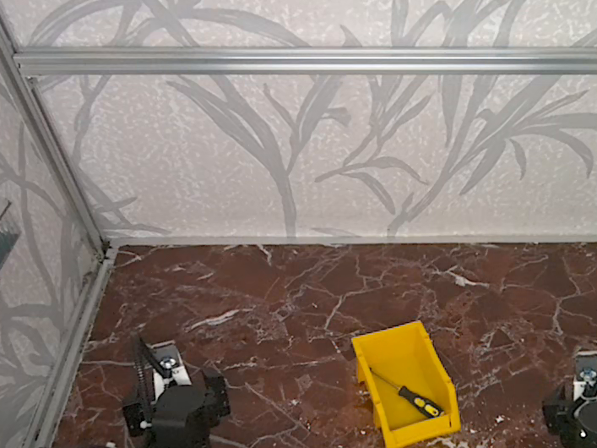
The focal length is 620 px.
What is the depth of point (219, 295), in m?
1.156
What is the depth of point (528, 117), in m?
1.079
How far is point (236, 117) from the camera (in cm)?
106.1
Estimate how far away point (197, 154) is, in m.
1.116
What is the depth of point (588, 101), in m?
1.056
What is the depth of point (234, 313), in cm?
113.0
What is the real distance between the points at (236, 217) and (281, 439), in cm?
48.7
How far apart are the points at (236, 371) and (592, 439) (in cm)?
58.5
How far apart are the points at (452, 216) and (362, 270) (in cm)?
21.4
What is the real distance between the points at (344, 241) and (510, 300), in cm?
34.9
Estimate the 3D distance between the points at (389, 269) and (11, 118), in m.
0.685
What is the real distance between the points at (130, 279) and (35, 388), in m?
0.253
